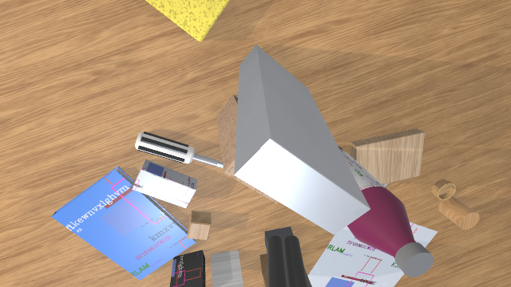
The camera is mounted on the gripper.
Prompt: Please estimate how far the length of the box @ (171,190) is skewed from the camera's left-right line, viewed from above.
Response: approx. 30 deg

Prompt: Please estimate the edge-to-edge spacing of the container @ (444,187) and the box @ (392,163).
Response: approx. 61 mm

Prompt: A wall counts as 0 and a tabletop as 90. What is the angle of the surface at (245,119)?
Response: approx. 0 deg

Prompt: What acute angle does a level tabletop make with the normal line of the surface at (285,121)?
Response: approx. 12 deg

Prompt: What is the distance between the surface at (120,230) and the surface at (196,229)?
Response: approx. 113 mm

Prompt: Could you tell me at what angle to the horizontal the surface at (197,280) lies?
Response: approx. 90 deg

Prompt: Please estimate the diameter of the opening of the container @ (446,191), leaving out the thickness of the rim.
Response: approx. 31 mm

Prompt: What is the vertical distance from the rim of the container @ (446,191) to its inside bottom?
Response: approx. 11 mm

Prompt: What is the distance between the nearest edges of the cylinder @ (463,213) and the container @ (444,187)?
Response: approx. 11 mm

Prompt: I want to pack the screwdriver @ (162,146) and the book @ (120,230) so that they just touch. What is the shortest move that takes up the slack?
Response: approx. 44 mm

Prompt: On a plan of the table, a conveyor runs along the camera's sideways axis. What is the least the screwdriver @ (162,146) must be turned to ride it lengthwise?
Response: approx. 23 deg

